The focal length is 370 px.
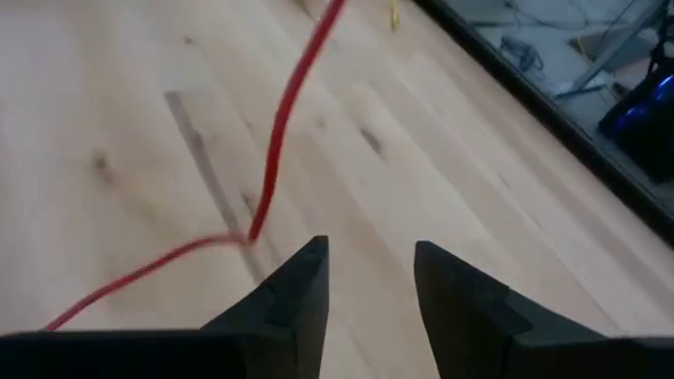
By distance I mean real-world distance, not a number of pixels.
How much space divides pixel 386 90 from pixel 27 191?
0.28 metres

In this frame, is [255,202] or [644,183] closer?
[255,202]

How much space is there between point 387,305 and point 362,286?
1.8cm

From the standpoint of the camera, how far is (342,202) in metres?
0.25

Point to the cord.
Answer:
(277, 143)

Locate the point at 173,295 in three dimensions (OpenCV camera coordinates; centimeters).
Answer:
(-8.2, 5.3, 18.5)

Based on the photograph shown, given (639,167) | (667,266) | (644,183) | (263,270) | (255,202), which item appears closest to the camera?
(263,270)

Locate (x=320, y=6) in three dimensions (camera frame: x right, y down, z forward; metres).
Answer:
(-0.018, -0.205, 0.413)

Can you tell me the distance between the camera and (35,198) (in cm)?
19.4

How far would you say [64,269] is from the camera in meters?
0.18

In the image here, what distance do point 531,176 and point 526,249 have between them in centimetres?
9.0

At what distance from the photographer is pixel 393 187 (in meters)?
0.28

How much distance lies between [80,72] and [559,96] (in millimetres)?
2566

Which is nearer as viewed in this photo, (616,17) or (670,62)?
(670,62)

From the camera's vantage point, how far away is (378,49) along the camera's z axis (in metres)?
0.40

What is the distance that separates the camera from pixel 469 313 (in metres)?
0.07

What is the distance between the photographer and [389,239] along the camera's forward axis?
0.811ft

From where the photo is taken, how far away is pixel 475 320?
0.07 metres
